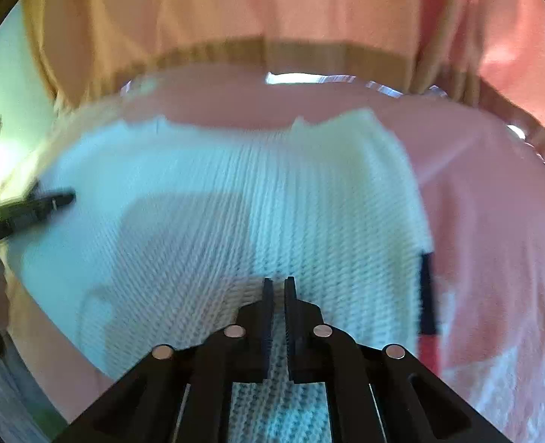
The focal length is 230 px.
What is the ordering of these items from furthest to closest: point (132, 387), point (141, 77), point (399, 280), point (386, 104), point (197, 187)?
point (141, 77) → point (386, 104) → point (197, 187) → point (399, 280) → point (132, 387)

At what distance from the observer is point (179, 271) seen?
0.436 feet

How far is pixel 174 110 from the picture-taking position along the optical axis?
322mm

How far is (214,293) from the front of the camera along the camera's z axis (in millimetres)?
123

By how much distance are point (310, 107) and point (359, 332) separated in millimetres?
286

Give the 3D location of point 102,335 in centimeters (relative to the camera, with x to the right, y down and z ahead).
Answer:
(-11.7, 7.6, 11.1)

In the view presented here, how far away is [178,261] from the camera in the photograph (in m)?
0.136

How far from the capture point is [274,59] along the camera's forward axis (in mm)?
341

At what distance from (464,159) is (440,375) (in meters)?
0.260

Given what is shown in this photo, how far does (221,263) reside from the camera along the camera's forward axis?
0.132 meters

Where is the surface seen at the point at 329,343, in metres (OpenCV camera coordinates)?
(0.019, 0.041, 0.068)

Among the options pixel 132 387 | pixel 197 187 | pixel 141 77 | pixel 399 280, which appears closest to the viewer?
pixel 132 387

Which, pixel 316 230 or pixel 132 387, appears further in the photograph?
pixel 316 230

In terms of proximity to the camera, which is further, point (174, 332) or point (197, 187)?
point (197, 187)

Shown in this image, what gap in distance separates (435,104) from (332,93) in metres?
0.189

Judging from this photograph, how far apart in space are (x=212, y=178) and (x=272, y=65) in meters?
0.317

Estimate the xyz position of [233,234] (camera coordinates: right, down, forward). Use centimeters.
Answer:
(-2.4, 0.8, 14.1)

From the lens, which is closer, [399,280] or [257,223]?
[399,280]

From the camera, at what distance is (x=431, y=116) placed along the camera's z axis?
0.270m

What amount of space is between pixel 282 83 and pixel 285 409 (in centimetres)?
42.2

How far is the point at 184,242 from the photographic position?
14.2cm

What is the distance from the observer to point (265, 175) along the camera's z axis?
0.162m

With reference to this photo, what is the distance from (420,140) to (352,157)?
163mm
